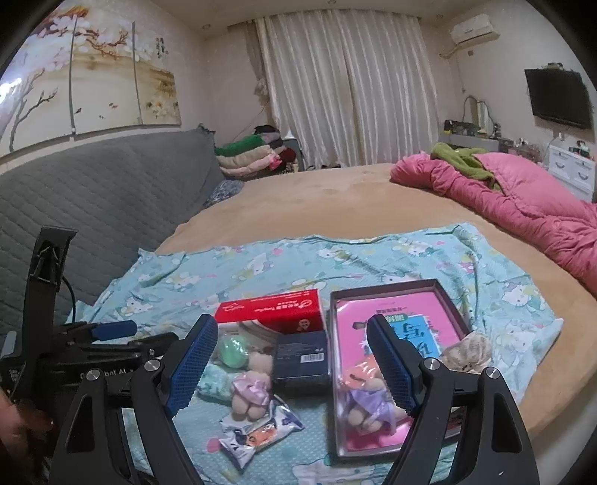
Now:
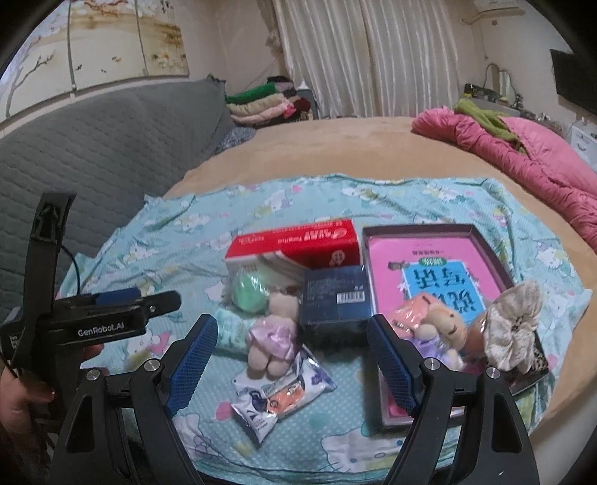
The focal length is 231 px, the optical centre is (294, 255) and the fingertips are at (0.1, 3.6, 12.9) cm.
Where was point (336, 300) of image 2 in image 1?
[300, 360]
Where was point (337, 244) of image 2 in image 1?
[303, 313]
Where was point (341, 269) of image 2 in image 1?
[306, 334]
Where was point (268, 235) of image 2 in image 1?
[247, 303]
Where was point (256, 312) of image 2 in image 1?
[238, 368]
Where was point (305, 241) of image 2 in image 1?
[277, 310]
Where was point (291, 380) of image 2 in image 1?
[266, 421]
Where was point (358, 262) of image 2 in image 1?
[321, 328]
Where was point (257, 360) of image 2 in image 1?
[239, 406]
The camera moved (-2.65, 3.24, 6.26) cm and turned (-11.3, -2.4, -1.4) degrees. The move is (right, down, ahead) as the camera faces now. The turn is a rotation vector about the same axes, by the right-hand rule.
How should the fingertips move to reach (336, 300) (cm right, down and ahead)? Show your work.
In image 1: (300, 360)
Lens distortion: small
Without the rotation = (300, 360) rotated by (11.3, 2.4, 1.4) degrees = (307, 309)
Shift in x = 307 - 336 = -29 px
Pixels from centre = 307 - 294 = 13 px
Depth = (focal length × move right - pixels from centre × move ahead) / shift = (231 × (-2.65) - 13 × 6.26) / (-29) = (-612.15 - 81.38) / (-29) = -693.53 / (-29) = 23.9 cm
Right of the camera ≈ 4.5 cm
Down from the camera ≈ 4.8 cm
Offset = (right, down, depth) - fingertips = (4.5, 4.8, 23.9) - (0.1, 3.6, 12.9) = (4.4, 1.2, 11.0) cm
Is that point where the fingertips would close? no
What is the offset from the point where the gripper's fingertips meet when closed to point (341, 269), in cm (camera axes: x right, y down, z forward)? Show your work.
In image 1: (306, 334)
Lens distortion: small
Without the rotation = (306, 334) rotated by (11.3, 2.4, 1.4) degrees = (314, 286)
Shift in x = 314 - 341 = -27 px
Pixels from centre = 314 - 294 = 20 px
Depth = (focal length × move right - pixels from centre × move ahead) / shift = (231 × (-2.65) - 20 × 6.26) / (-27) = (-612.15 - 125.2) / (-27) = -737.35 / (-27) = 27.3 cm
Right of the camera = (x - centre x) × depth / focal length = (341 - 294) × 27.3 / 231 = 5.6 cm
Down from the camera = (y - centre y) × depth / focal length = (269 - 255) × 27.3 / 231 = 1.7 cm
Offset = (right, down, depth) - fingertips = (5.6, 1.7, 27.3) - (0.1, 3.6, 12.9) = (5.5, -1.9, 14.4) cm
Is that point where the fingertips would close? no
